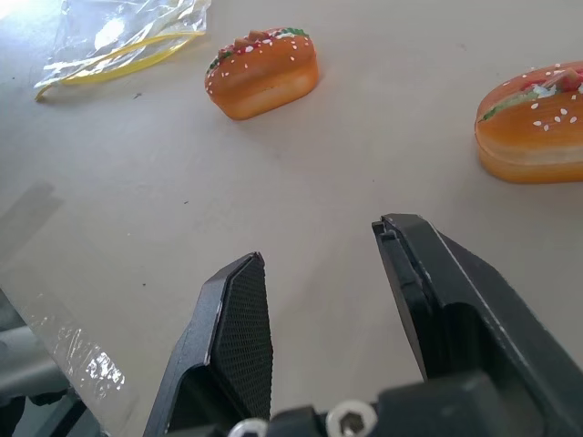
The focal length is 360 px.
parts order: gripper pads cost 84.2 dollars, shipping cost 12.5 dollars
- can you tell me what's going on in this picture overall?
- a black two-fingered gripper is reaching over a pale tabletop. two things that look like little hot dogs are sitting on the table, one near the top middle and one at the right edge. there's also a clear plastic bag in the top left corner.
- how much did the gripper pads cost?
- the gripper pads cost 84.2 dollars.
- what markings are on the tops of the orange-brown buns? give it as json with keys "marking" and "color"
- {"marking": "small specks like sesame seeds", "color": "white"}
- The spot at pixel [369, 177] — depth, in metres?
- 0.181 m or so.
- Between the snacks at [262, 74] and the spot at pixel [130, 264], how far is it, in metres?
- roughly 0.136 m
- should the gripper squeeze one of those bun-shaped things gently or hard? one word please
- gently
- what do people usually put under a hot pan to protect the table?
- a trivet or heat-proof mat
